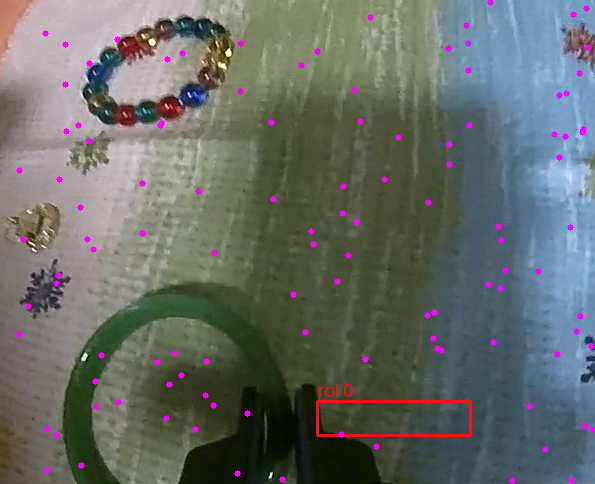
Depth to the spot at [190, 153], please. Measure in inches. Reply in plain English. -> Looking through the camera, the spot at [190, 153] is about 6.8 inches away.
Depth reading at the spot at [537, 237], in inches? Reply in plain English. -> From the lens, the spot at [537, 237] is about 5.4 inches away.
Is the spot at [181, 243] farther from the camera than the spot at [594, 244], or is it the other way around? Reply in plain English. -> Of the two, the spot at [181, 243] and the spot at [594, 244], the farther is the spot at [181, 243].
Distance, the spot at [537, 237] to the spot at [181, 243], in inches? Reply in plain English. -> A string stretched from the spot at [537, 237] to the spot at [181, 243] would measure 4.4 inches.
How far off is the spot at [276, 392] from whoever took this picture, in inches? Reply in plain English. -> Judging by eye, the spot at [276, 392] is 5.0 inches from the camera.
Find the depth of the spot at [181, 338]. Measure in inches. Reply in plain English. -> The range from the camera to the spot at [181, 338] is 5.8 inches.
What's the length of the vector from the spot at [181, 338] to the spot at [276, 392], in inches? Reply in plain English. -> Taking depth into account, the spot at [181, 338] and the spot at [276, 392] are 1.5 inches apart.
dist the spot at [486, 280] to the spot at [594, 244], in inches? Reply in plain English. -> The 3D distance between the spot at [486, 280] and the spot at [594, 244] comes to 1.5 inches.
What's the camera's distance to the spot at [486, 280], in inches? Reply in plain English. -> The spot at [486, 280] lies at roughly 5.4 inches from the camera.
